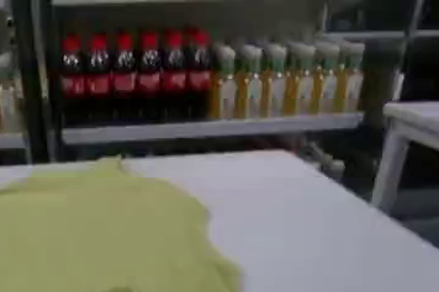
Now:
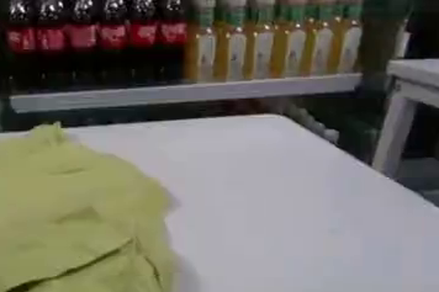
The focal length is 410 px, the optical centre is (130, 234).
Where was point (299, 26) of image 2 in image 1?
[307, 73]
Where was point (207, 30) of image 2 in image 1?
[229, 76]
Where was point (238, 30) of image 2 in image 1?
[255, 76]
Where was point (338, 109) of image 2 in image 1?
[344, 142]
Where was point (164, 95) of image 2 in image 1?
[192, 130]
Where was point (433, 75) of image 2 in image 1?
[420, 117]
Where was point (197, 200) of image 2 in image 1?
[223, 211]
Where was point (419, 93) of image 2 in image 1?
[410, 132]
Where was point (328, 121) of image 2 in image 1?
[336, 153]
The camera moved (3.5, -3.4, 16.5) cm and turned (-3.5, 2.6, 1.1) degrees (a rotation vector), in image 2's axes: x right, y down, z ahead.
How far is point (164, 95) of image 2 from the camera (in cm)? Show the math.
Same point in image 1: (192, 130)
Lens distortion: small
With the camera's turn undone = (192, 130) rotated by (3.5, -2.6, -1.1) degrees = (172, 103)
Shift in x = 172 - 164 = 8 px, too small to triangulate
Depth by eye ≈ 101.4 cm
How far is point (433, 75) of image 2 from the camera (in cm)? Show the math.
Same point in image 1: (420, 117)
Lens distortion: too large to triangulate
Depth by eye ≈ 80.9 cm
